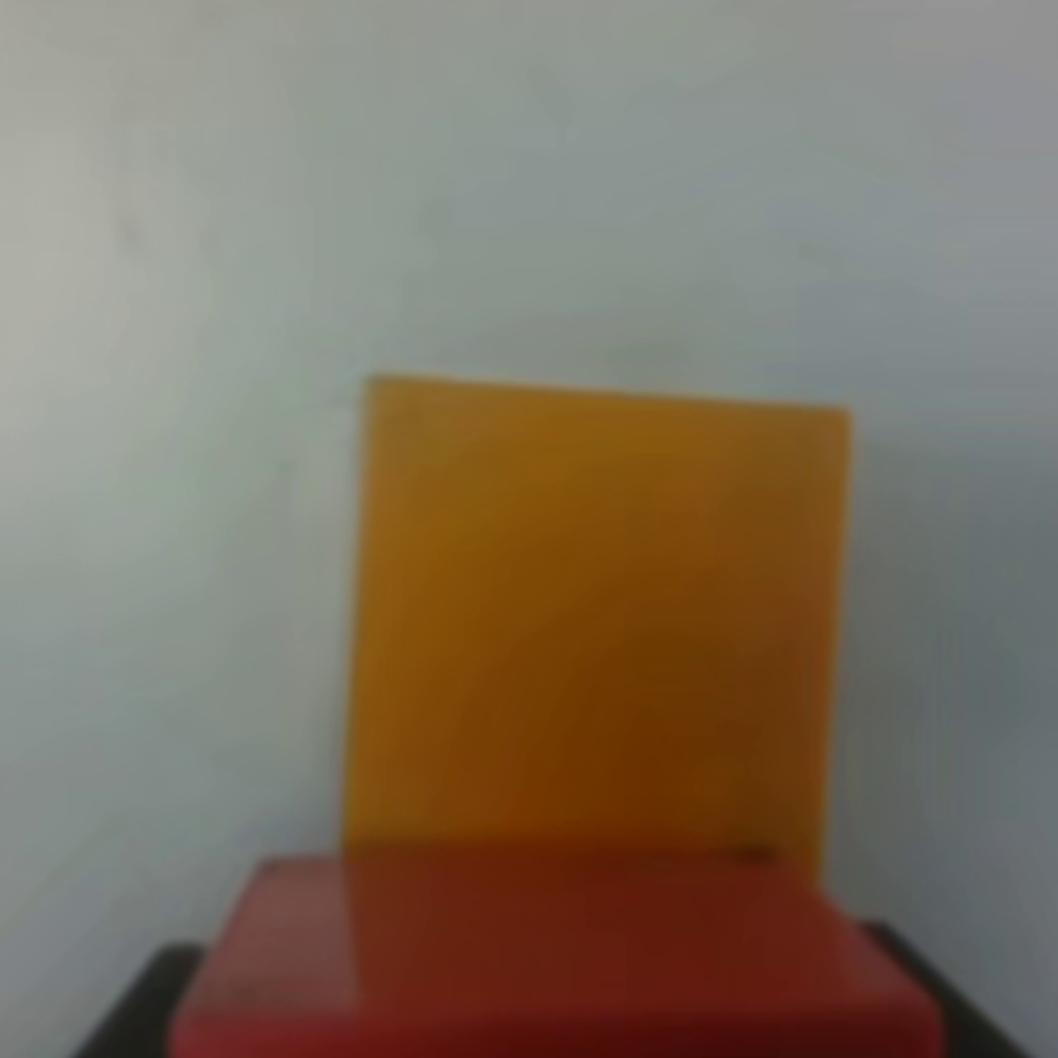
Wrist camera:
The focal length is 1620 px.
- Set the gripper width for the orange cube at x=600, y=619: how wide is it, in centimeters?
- 4.1 cm
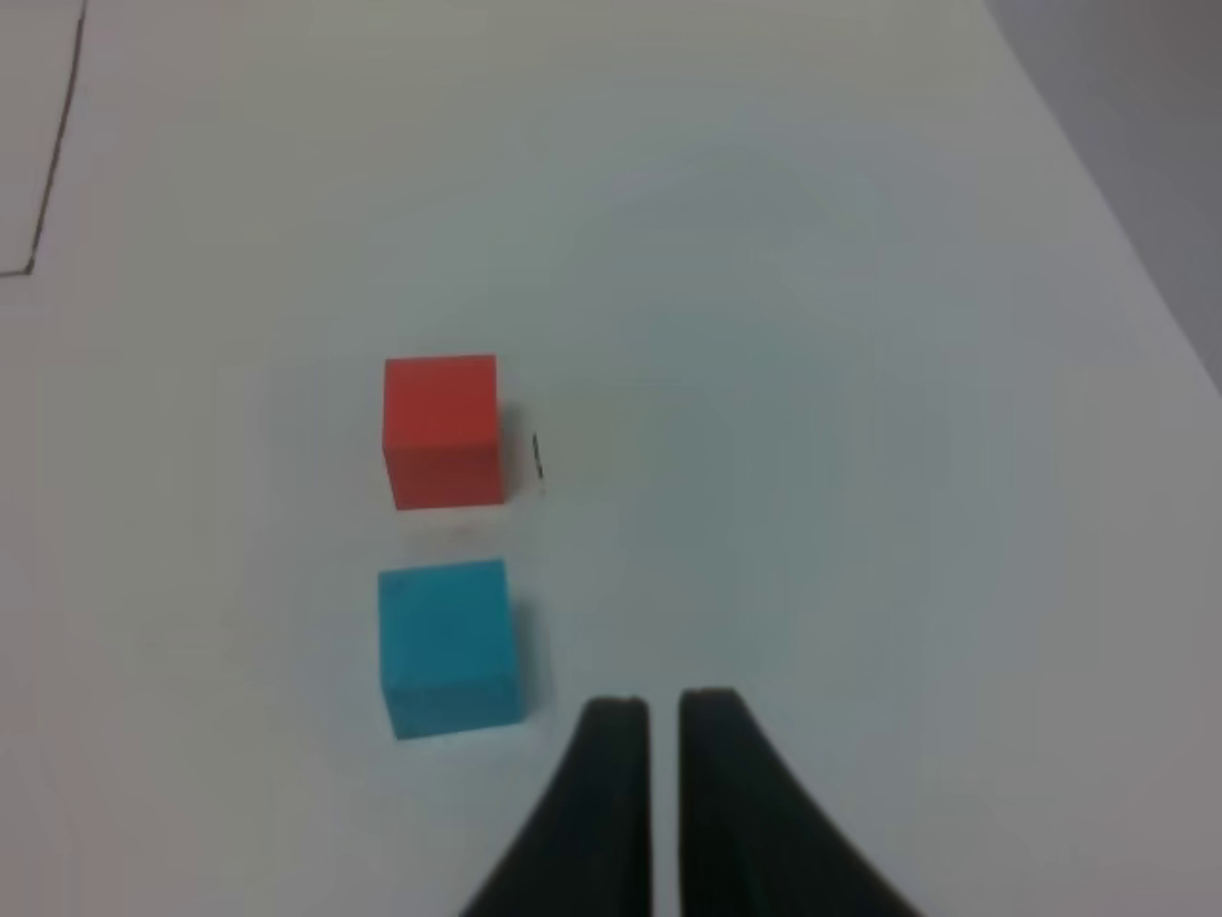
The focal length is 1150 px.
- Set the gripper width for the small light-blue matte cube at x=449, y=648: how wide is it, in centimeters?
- 4.1 cm
